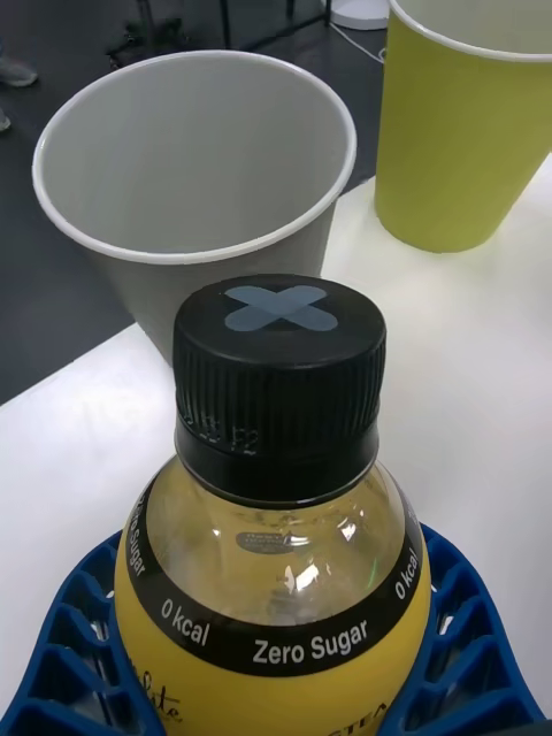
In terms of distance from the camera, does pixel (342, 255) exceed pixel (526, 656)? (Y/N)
Y
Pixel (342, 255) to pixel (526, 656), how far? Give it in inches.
16.5 inches
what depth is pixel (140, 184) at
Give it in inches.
15.2 inches
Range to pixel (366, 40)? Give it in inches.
80.6 inches
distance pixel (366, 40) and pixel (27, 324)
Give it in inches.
75.7 inches
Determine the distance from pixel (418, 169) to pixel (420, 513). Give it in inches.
13.0 inches
